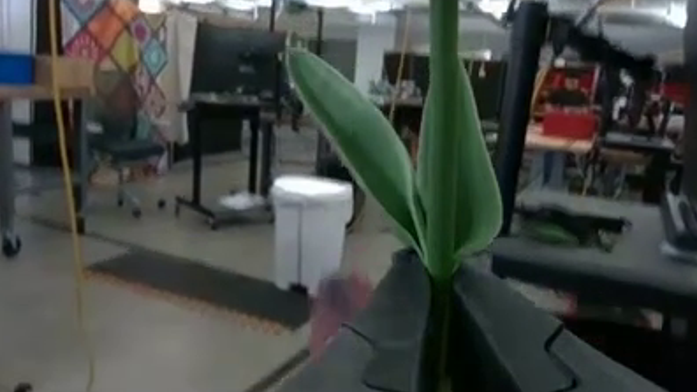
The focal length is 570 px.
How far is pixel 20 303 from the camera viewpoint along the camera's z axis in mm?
2894

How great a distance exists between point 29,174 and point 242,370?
2.70 m

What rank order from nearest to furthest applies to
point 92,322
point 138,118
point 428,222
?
point 428,222, point 92,322, point 138,118

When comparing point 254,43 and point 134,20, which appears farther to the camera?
point 134,20

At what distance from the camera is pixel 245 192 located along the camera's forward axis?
16.131ft

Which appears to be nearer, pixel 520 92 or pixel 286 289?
pixel 520 92

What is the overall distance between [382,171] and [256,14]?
5470 mm

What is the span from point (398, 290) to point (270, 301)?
10.221 feet

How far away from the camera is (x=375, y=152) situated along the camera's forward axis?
4.22 inches

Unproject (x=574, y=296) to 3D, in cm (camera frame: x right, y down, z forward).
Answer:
(34.5, 15.3, 85.2)

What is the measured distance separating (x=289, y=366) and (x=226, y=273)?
1140mm

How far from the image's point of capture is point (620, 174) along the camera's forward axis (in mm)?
3915

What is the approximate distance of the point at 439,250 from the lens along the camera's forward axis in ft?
0.31

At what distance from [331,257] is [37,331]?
145.9 cm

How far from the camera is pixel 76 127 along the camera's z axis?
404.0 centimetres

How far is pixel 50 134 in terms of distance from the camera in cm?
418.7

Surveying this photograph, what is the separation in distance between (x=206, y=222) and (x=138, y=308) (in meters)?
1.58

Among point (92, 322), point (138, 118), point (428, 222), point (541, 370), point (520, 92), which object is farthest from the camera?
point (138, 118)

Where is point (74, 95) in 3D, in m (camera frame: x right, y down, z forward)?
(-1.733, -0.640, 3.704)

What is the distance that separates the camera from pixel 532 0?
0.89m

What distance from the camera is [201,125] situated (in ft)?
15.85

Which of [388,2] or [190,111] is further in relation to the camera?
[388,2]

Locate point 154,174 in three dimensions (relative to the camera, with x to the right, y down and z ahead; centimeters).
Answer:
(-183.8, -20.4, 553.0)
